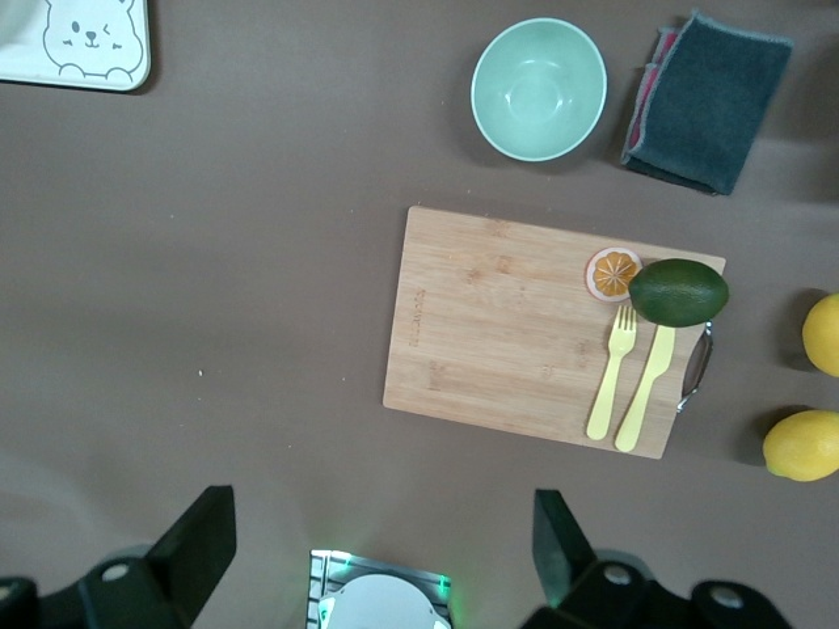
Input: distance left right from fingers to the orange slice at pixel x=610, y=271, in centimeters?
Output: 20.8 cm right
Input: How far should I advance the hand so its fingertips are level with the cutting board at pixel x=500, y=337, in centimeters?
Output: around 39.9 cm
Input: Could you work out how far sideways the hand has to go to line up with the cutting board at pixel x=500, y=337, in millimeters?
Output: 100 mm right
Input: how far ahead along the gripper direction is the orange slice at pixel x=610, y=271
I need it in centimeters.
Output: around 36.6 cm
